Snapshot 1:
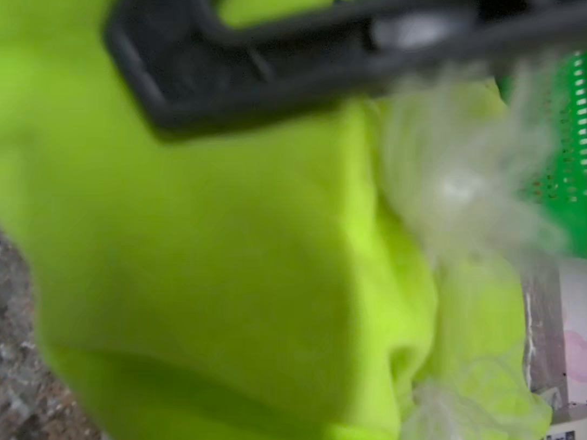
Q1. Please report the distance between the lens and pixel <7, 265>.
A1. 10.1 cm

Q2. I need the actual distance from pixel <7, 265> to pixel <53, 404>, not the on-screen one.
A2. 4.0 cm

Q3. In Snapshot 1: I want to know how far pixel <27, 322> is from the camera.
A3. 10.3 cm

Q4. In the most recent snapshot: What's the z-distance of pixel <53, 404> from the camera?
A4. 10.6 cm

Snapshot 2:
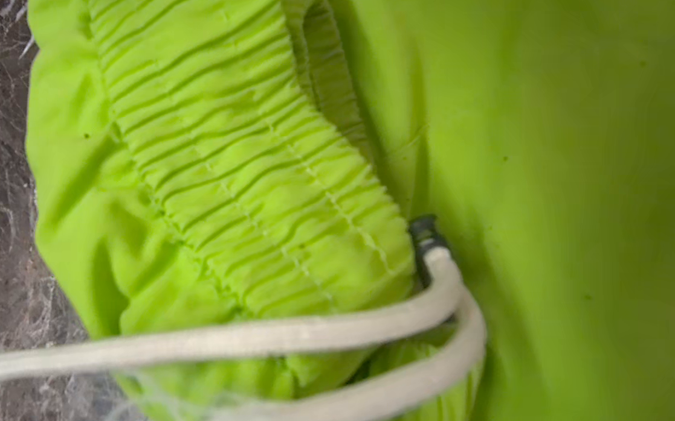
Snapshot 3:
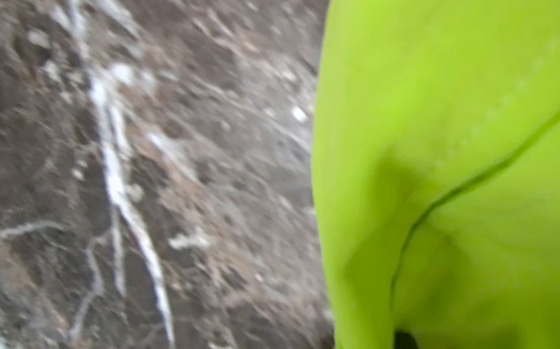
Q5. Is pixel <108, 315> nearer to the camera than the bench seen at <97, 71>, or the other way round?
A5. The bench seen at <97, 71>

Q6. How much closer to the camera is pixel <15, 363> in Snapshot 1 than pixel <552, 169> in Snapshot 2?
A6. 2.7 cm

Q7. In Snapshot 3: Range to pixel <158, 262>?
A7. 14.3 cm

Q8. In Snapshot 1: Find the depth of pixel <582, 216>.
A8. 29.8 cm

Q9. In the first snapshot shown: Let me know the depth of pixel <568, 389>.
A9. 48.6 cm

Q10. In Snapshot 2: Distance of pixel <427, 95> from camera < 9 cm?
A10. No

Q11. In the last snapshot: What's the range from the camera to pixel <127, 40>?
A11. 12.4 cm

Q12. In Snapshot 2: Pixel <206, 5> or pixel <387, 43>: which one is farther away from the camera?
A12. Pixel <387, 43>

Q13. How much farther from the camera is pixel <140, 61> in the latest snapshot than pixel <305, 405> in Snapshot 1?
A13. 5.8 cm

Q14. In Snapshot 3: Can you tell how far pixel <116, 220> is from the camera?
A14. 14.7 cm

